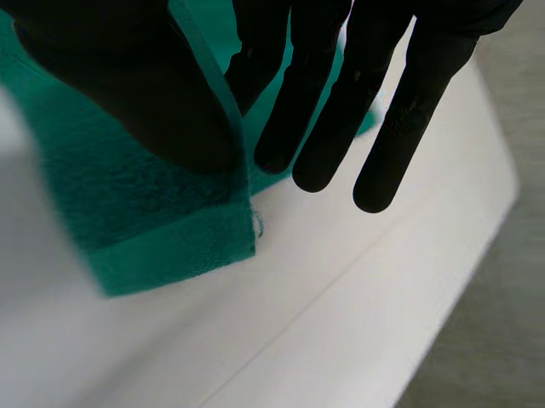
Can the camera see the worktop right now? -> yep
